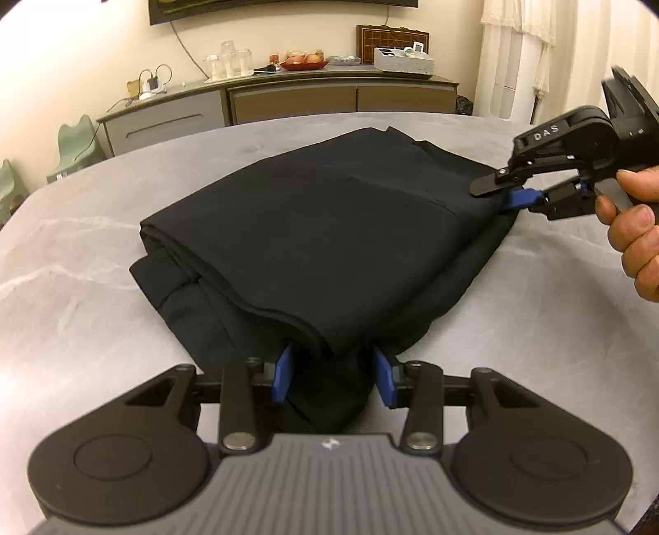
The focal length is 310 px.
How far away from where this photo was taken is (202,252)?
0.164 metres

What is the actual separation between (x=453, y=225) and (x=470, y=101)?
209.9 centimetres

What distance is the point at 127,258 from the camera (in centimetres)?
23.1

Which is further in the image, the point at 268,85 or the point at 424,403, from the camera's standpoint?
the point at 268,85

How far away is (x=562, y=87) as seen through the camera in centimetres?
121.3

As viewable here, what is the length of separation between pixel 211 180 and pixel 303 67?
1262 millimetres

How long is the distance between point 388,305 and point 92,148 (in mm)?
1926

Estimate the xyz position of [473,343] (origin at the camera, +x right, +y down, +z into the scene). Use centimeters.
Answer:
(8.6, 3.9, 17.0)

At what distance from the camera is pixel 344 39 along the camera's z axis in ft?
4.441

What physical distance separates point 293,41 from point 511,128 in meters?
1.382

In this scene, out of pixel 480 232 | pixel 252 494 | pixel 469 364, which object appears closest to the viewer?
pixel 252 494

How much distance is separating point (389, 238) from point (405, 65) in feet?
4.824

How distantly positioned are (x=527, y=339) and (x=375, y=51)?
157.7 cm

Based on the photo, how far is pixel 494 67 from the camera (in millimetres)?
1318

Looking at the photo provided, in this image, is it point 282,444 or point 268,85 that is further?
point 268,85

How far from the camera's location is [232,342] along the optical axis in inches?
5.71

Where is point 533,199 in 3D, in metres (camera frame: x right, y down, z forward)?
(0.170, -0.067, 0.213)

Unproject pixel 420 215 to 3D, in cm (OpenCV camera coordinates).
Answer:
(5.7, -4.1, 19.1)

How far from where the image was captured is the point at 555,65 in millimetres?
1156

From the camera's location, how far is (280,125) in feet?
1.523

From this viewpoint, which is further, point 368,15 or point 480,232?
point 368,15

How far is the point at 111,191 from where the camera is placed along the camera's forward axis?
1.096ft

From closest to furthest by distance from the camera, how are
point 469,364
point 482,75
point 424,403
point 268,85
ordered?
point 424,403 < point 469,364 < point 268,85 < point 482,75
